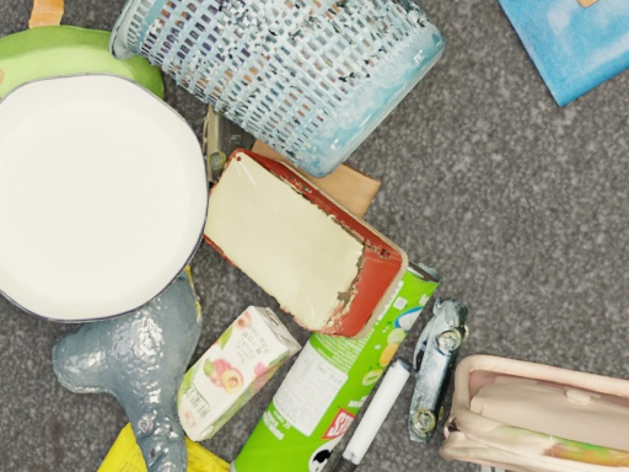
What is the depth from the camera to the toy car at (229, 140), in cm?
98.5
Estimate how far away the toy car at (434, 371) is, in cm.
92.3
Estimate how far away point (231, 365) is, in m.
0.97
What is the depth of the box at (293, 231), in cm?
89.7
